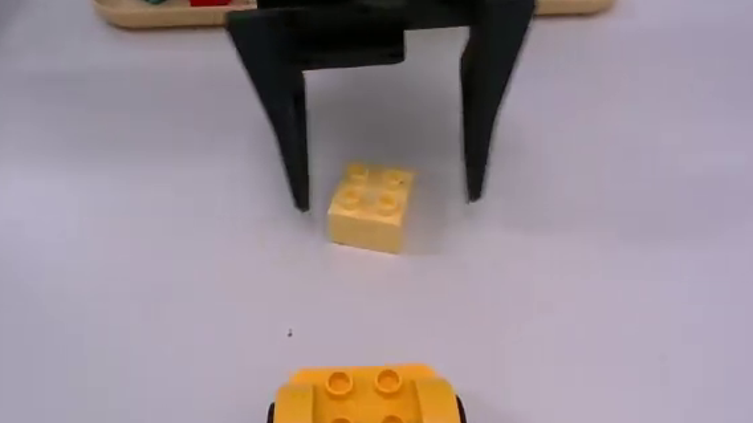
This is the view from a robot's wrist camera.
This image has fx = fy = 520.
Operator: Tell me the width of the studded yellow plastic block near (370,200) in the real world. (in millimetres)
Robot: 33 millimetres
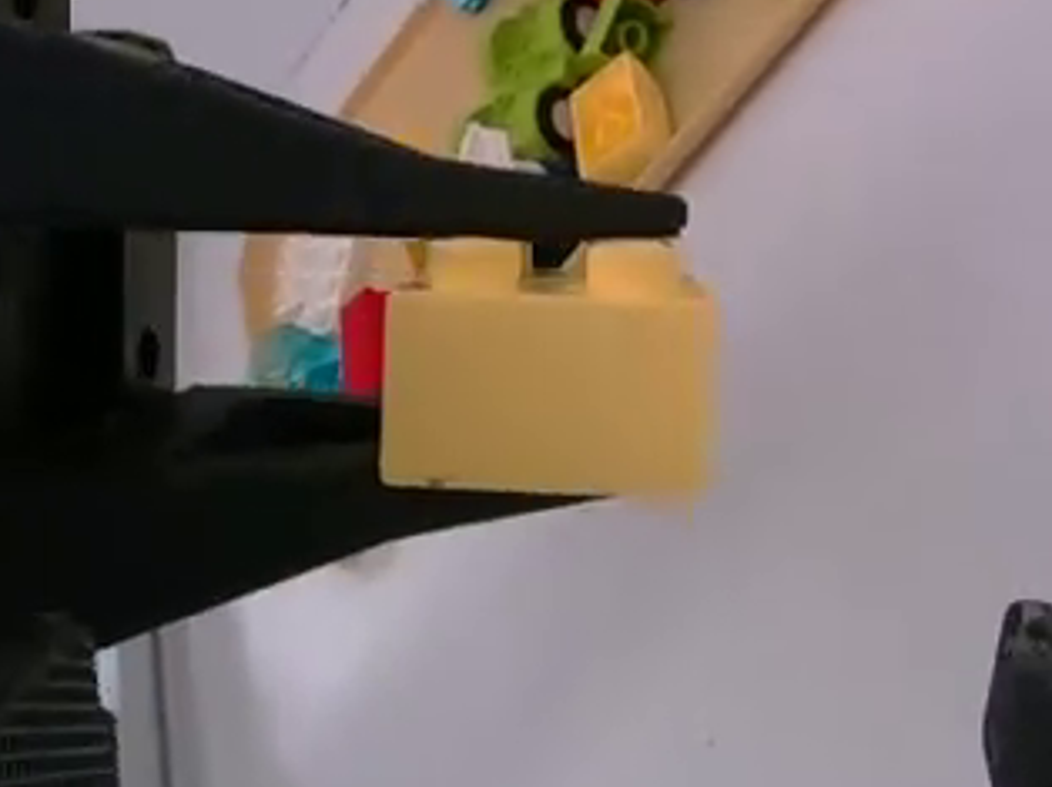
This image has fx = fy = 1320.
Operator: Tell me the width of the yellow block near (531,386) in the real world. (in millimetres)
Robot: 22 millimetres
